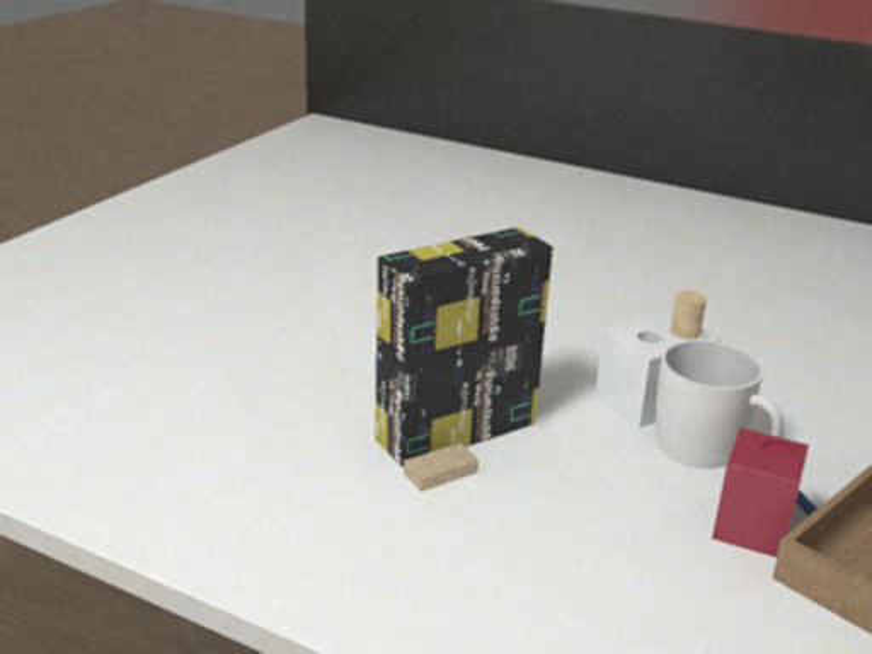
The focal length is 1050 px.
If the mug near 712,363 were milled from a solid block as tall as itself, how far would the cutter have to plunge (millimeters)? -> 85 mm
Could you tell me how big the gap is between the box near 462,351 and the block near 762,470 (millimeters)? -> 195 mm
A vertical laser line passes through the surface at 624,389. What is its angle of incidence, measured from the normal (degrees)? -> 90 degrees
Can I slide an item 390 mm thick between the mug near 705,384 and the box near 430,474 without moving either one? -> no
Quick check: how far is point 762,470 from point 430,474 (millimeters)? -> 281 mm
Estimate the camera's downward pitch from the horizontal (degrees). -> 28 degrees
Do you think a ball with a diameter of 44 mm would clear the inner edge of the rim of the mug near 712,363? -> yes
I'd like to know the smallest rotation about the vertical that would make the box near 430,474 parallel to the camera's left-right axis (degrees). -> 32 degrees
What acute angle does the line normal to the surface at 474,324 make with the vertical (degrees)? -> 90 degrees
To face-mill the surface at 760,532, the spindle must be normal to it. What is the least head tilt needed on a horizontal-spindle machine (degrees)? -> 0 degrees
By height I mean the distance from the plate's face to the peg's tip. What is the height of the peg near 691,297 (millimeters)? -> 39 mm
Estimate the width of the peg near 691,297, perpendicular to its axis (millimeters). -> 30 mm
